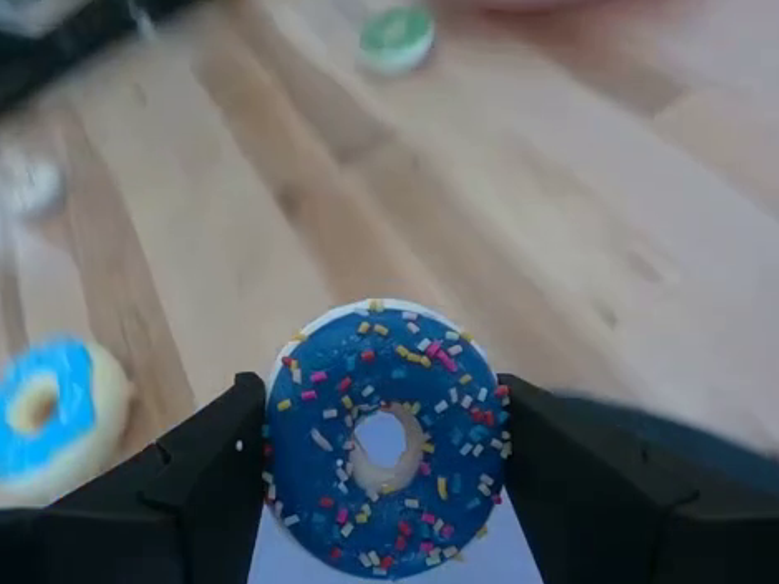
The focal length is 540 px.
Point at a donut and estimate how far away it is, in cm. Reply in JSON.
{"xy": [50, 423], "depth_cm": 25.4}
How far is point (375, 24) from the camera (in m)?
0.339
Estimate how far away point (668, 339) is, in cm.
21.1
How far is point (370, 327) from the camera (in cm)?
9.4
